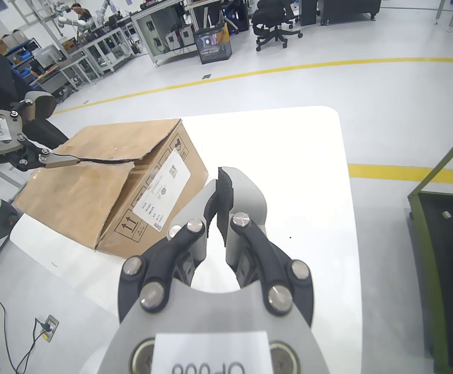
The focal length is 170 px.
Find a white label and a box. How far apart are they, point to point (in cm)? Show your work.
White label: at (160, 191), depth: about 28.4 cm
Box: at (89, 191), depth: about 25.7 cm
Difference across the image: about 10.1 cm
Depth difference = 28.4 - 25.7 = 2.7 cm
Straight-line distance = sqrt(difference across the image^2 + depth difference^2) = sqrt(10.1^2 + 2.7^2) = 10.5 cm
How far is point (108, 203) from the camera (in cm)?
22.9
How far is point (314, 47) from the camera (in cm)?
201.9
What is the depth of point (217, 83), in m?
2.097
